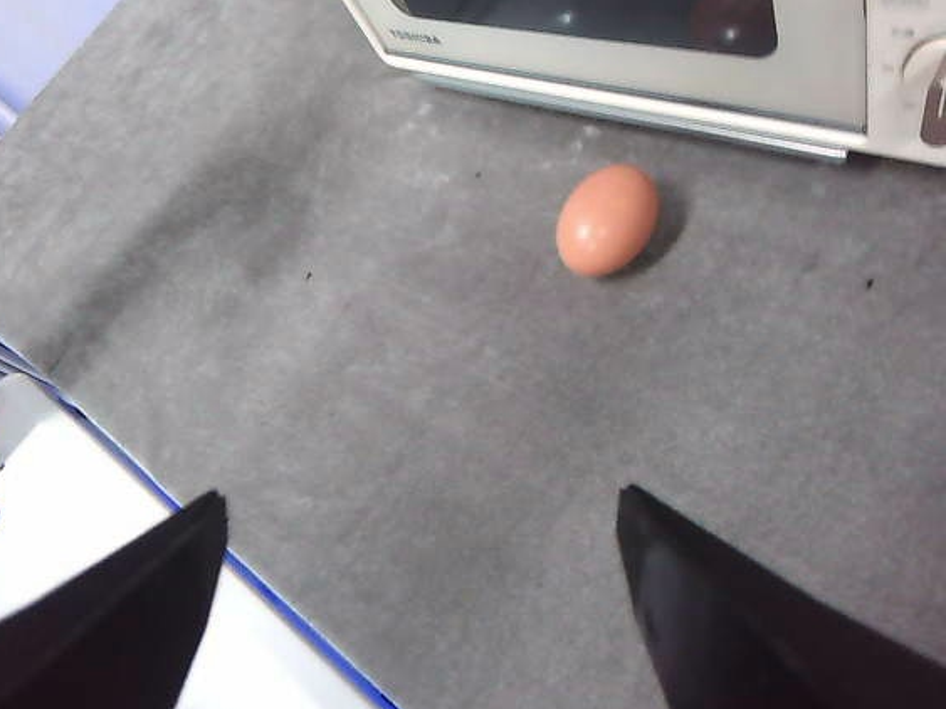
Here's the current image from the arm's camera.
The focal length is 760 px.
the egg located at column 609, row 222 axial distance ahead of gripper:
9.5 in
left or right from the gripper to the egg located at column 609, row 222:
Right
